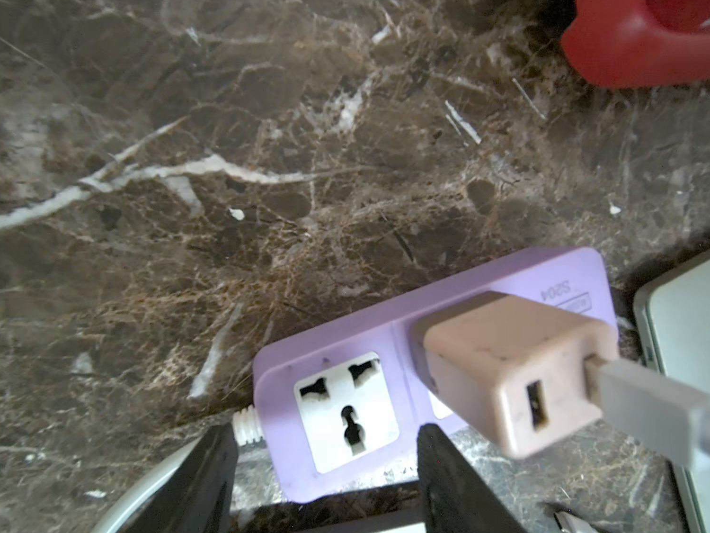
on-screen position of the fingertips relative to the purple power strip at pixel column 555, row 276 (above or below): below
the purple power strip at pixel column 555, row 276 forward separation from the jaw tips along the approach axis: 0.056 m
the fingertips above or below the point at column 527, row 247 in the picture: below
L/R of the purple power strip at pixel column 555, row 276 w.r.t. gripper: right
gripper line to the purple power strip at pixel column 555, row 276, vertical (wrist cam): up: 0.021 m
